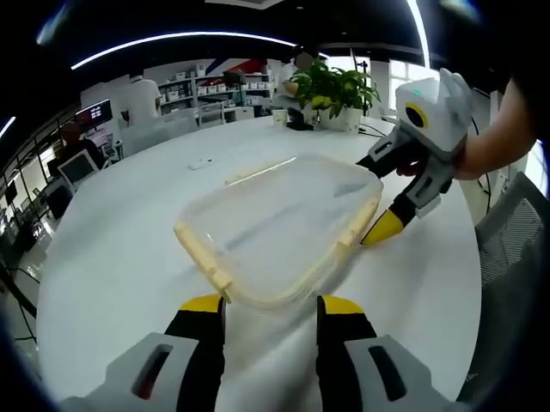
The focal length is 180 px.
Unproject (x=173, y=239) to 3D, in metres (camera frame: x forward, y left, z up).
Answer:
(0.208, 0.127, -0.034)

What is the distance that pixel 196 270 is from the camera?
0.17 metres

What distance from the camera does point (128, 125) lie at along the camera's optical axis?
1636mm

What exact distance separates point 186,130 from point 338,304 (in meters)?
1.13

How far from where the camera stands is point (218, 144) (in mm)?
564

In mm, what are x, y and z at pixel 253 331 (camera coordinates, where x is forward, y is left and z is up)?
(120, 14, -93)

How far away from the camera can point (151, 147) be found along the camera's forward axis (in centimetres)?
74.3

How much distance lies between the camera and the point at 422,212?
132 millimetres

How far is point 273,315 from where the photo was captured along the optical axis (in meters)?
0.13

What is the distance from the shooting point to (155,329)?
11.1cm

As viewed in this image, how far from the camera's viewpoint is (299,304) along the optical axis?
5.42 inches

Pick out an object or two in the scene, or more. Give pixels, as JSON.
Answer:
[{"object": "blurred container", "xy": [279, 225]}]

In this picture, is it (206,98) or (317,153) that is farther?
(206,98)

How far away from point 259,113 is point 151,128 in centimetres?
462.2

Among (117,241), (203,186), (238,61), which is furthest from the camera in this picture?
(238,61)

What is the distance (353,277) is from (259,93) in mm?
6447

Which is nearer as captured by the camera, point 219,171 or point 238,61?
point 219,171

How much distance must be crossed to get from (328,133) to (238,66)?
6464 millimetres
